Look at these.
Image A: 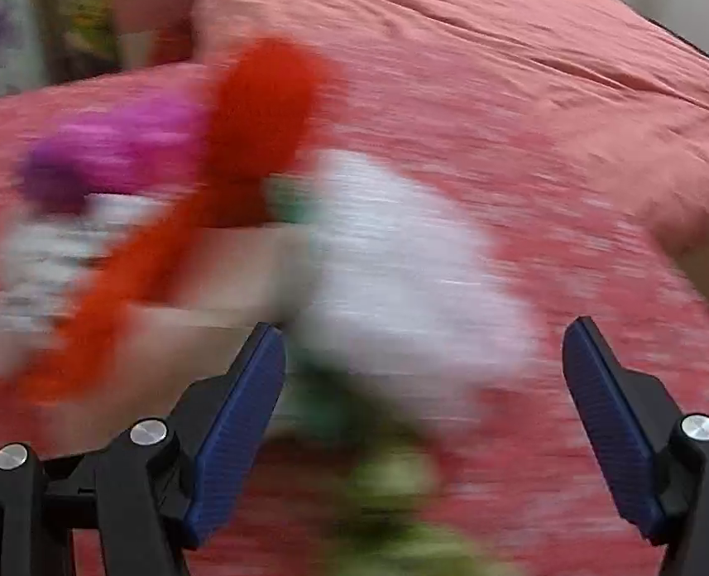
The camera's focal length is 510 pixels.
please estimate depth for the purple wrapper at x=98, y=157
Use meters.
Approximately 0.25 meters.
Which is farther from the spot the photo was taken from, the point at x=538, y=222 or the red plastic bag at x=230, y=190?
The point at x=538, y=222.
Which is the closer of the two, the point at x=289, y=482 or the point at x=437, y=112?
The point at x=289, y=482.
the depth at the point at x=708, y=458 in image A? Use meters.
Approximately 0.06 meters.
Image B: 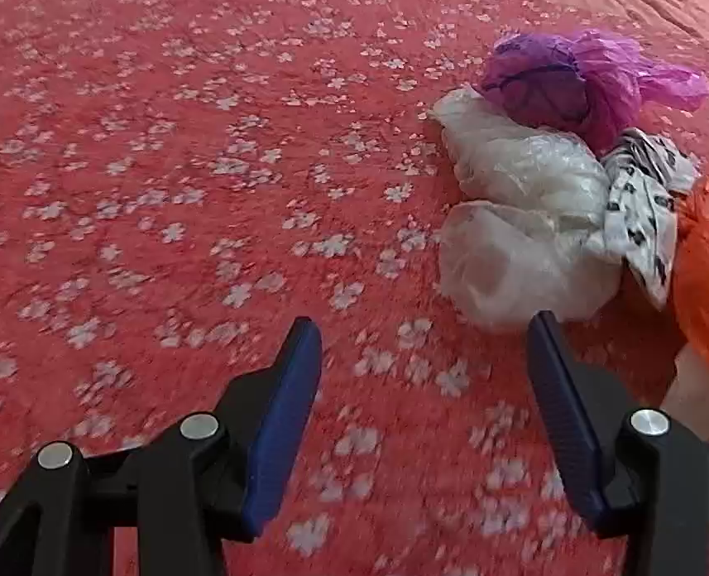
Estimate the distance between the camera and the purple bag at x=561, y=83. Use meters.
Approximately 0.20 meters.
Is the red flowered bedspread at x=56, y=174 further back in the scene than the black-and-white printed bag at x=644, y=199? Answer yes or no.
Yes.
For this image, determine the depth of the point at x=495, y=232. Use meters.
Approximately 0.18 meters.
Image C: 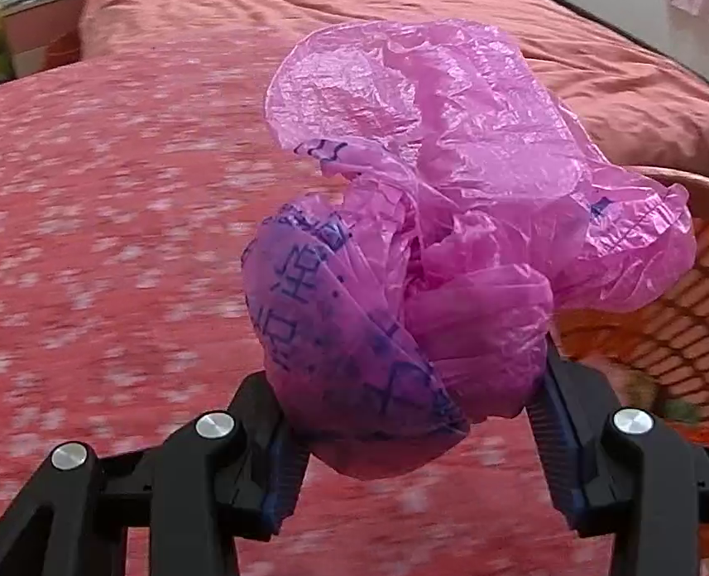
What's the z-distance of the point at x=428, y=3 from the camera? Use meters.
Approximately 1.28 meters.
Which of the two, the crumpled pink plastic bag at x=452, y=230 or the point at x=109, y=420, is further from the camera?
The point at x=109, y=420.
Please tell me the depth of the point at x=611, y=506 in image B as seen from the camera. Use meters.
Approximately 0.06 meters.
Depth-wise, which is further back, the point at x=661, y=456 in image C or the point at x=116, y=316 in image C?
The point at x=116, y=316 in image C.
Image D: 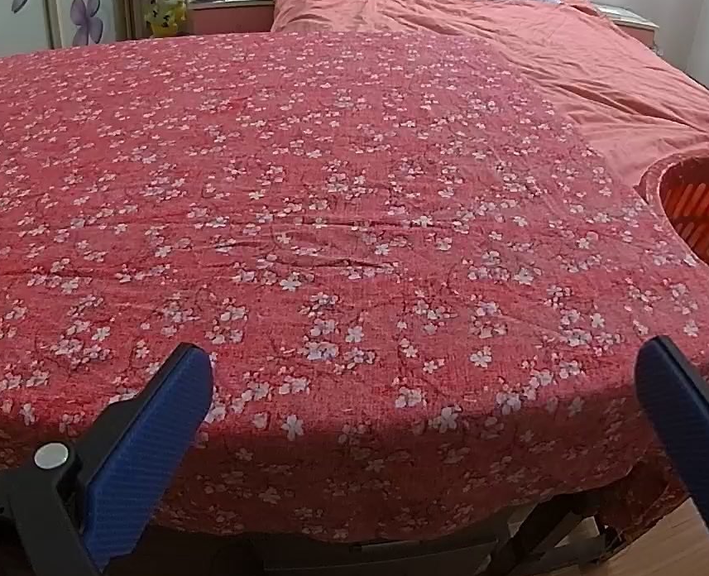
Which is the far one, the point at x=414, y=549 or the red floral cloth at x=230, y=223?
The point at x=414, y=549.
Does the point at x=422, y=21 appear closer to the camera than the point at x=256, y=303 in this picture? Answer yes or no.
No.
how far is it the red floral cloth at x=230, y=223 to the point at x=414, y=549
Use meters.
Approximately 0.43 meters.
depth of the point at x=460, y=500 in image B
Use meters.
Approximately 0.14 meters.
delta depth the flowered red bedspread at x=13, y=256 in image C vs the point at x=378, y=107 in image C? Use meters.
Approximately 0.13 meters.
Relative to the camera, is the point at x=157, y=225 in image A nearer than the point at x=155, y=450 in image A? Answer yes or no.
No.
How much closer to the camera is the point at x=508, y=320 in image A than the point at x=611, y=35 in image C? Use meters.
0.99 meters.
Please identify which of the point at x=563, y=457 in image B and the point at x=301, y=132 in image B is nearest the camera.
The point at x=563, y=457 in image B.
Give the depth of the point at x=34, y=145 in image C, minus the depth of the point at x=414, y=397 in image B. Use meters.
0.17 meters.
